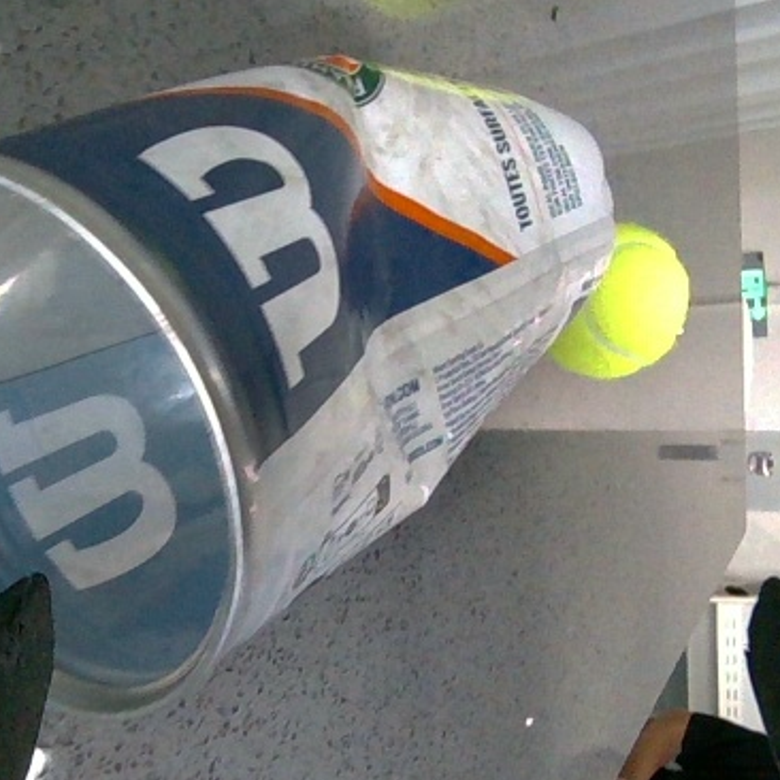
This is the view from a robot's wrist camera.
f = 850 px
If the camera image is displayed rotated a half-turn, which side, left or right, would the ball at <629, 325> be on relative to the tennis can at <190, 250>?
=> Left.
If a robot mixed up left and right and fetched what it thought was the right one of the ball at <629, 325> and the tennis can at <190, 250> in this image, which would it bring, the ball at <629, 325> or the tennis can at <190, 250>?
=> The tennis can.
